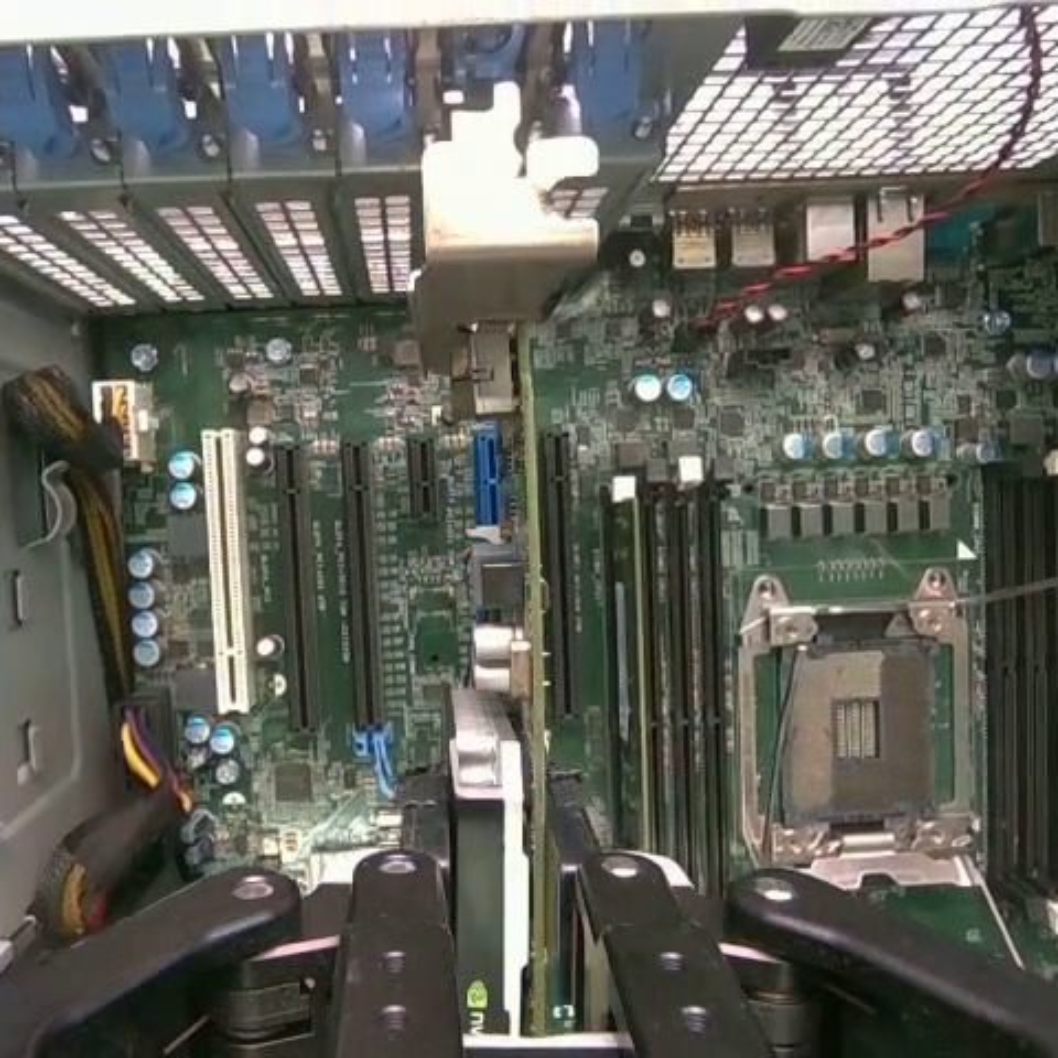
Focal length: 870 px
Verify: width of the empty CPU socket > 30 mm? (Y/N)
Y
How distant is the motherboard @ [378, 552] from the empty CPU socket @ [858, 728]? (in millimeters) Reply in plain English.
From the empty CPU socket to the motherboard it is 165 mm.
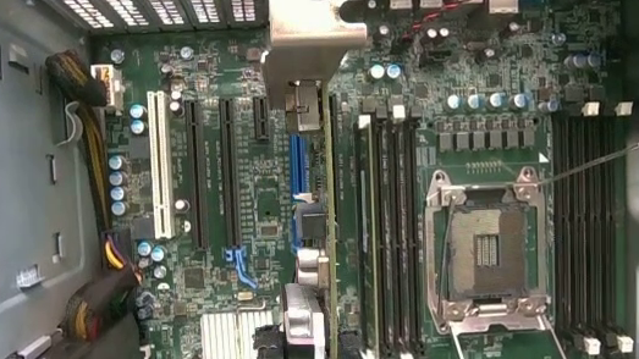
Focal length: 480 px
Verify: width of the CPU socket > 40 mm? (Y/N)
Y
